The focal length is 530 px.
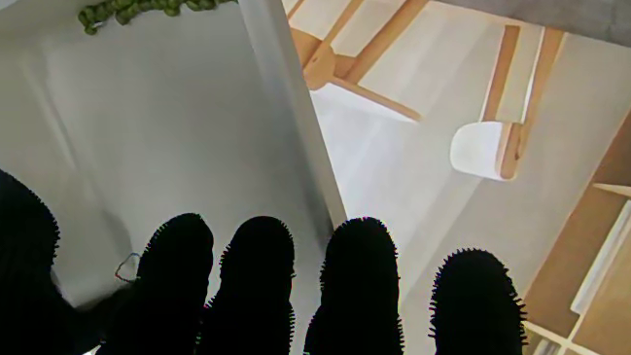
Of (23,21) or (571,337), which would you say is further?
(571,337)

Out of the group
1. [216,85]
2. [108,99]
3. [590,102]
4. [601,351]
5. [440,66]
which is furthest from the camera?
[440,66]

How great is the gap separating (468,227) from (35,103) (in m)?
0.310

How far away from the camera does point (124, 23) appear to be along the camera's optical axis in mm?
211

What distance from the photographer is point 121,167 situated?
0.241 metres

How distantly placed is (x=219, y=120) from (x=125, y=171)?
65 mm

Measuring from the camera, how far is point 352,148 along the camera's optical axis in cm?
46.9

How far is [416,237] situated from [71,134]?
270 mm

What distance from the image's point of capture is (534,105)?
1.468ft

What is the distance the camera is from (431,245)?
16.43 inches

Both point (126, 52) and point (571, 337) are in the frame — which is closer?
point (126, 52)

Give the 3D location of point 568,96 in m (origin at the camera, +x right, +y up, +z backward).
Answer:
(0.188, 0.061, -0.444)

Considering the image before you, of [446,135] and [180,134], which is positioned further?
[446,135]

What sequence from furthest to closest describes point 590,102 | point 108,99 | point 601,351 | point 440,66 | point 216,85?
point 440,66
point 590,102
point 601,351
point 108,99
point 216,85

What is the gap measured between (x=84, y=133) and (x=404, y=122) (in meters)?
0.292

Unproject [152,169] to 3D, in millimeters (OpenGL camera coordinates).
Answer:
(-74, 4, -232)

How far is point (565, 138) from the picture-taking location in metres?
0.430

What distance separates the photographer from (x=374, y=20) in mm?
521

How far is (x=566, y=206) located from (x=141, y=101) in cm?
31.4

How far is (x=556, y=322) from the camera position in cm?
37.6

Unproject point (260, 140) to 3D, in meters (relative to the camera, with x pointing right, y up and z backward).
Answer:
(-0.021, 0.014, -0.198)

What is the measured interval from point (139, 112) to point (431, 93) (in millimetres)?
305

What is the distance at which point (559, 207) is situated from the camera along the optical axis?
40.8 cm
